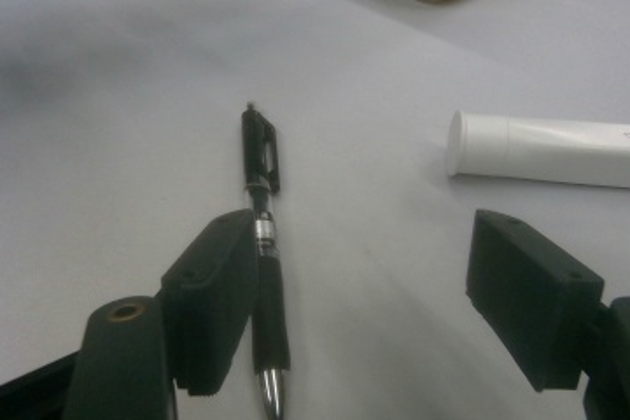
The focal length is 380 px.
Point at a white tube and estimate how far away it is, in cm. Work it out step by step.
Location: (594, 153)
Edges: (572, 183), (577, 120)
Size in the image = √((577 - 572)² + (183 - 120)²) = 63 px
Real size ≈ 2.5 cm
Depth = focal length × real size / size in the image = 380 × 2.5 / 63 = 15.1 cm
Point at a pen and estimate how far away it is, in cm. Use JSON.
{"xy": [259, 135], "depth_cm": 17.6}
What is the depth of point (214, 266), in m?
0.069
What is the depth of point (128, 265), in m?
0.147
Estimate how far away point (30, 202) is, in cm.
17.1
